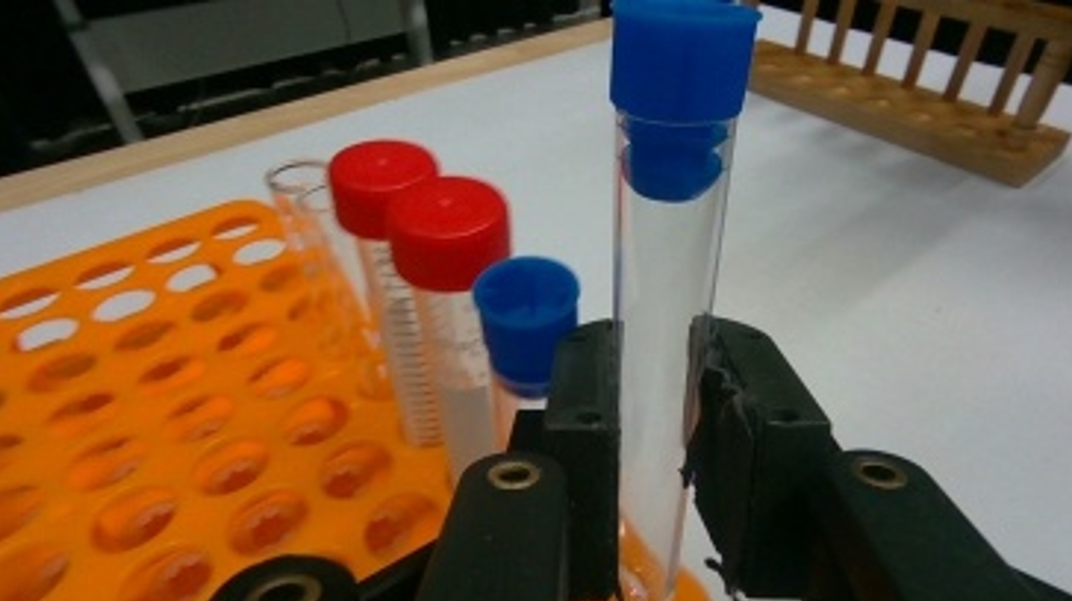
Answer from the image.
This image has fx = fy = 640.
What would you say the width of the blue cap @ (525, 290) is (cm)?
About 1.3 centimetres

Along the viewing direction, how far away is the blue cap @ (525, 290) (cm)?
About 9.7 centimetres

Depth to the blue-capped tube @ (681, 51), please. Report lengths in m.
About 0.060 metres

